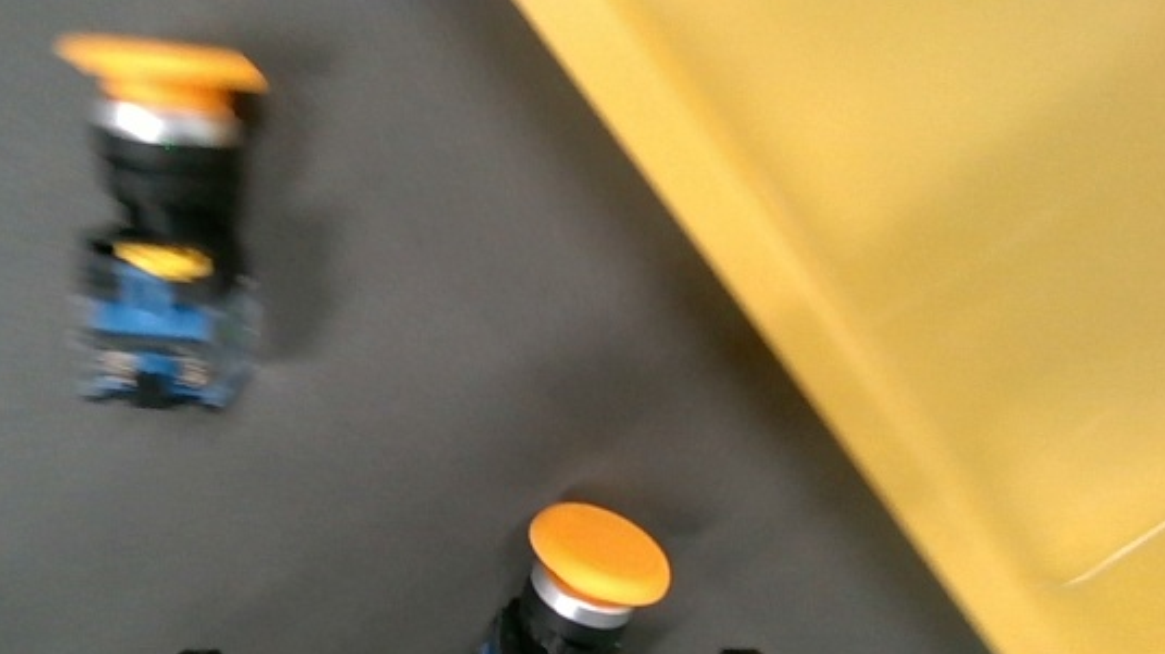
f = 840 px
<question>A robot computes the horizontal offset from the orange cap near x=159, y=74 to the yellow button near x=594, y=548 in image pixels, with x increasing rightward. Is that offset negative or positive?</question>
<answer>Positive</answer>
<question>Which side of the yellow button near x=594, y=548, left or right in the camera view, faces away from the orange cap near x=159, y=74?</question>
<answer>Right</answer>
